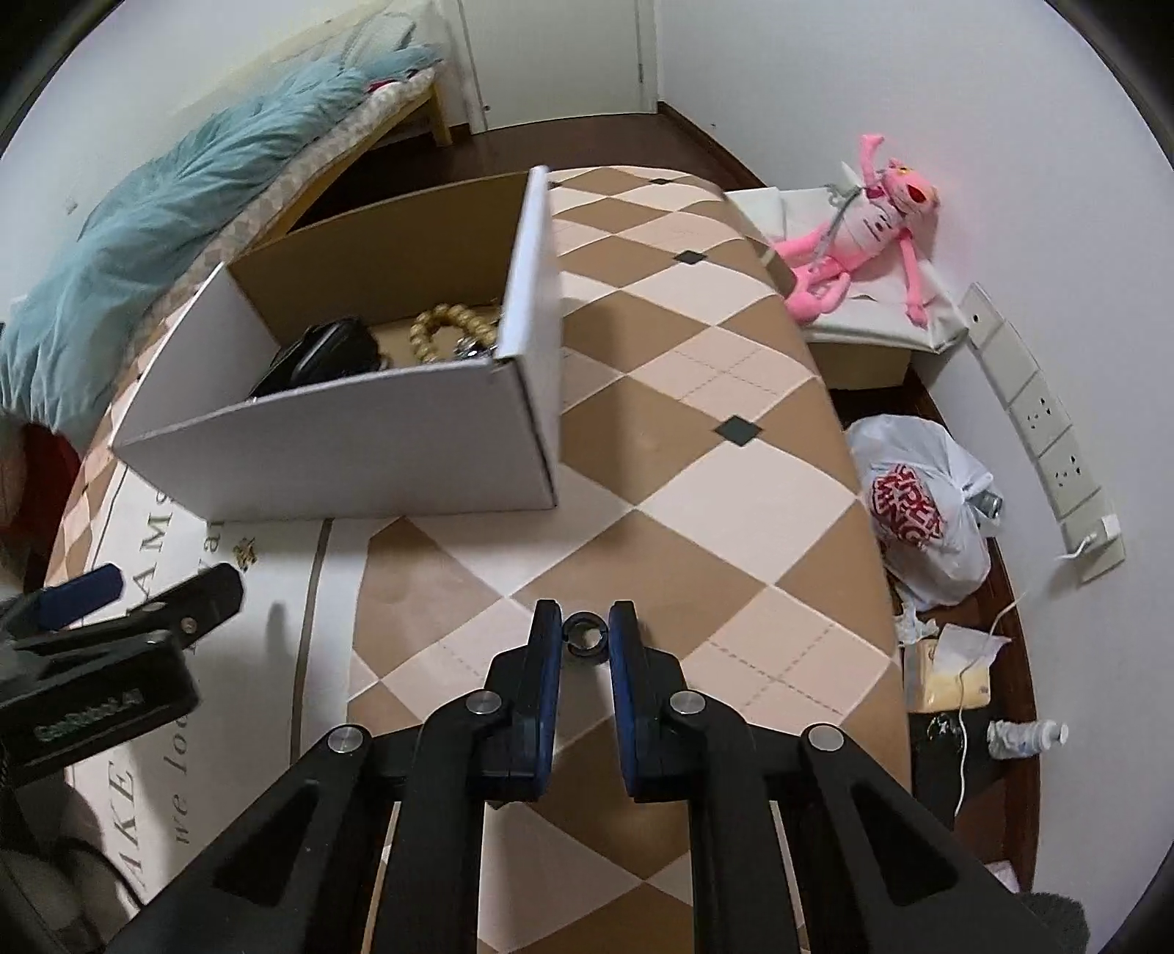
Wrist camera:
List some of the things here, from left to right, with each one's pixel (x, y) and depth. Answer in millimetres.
- wooden bead bracelet: [461, 317]; 194 mm
- white cardboard box: [480, 434]; 114 mm
- wooden bed: [707, 477]; 153 mm
- pink panther plush toy: [894, 199]; 447 mm
- white plastic bag: [918, 482]; 412 mm

